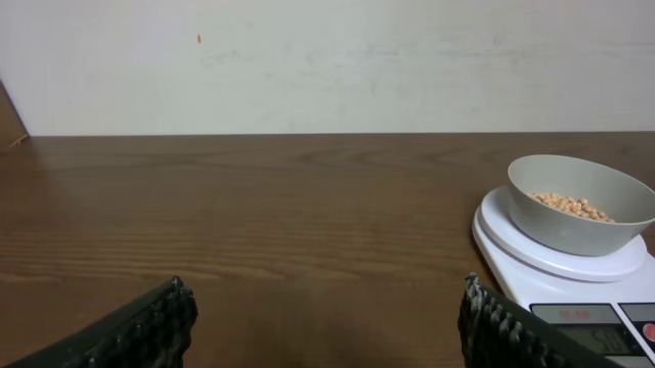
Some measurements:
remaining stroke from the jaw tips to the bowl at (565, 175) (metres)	0.246
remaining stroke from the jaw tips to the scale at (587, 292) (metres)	0.134
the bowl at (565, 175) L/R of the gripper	right
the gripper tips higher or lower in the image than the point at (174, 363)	higher
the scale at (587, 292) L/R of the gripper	right
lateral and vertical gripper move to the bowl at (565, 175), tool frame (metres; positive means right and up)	[0.248, -0.072]
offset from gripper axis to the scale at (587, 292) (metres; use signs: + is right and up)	[0.212, -0.128]
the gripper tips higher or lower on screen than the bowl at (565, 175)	lower
